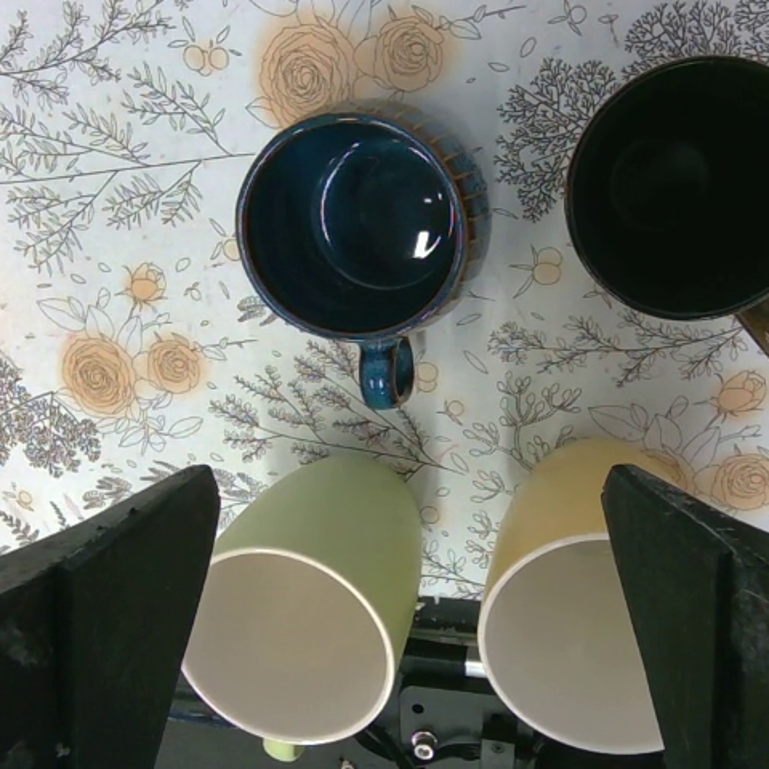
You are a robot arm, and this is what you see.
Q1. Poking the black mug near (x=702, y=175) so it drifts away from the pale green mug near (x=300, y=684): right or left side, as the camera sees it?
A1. Left

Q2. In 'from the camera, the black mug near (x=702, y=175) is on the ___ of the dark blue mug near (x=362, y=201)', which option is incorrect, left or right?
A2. Left

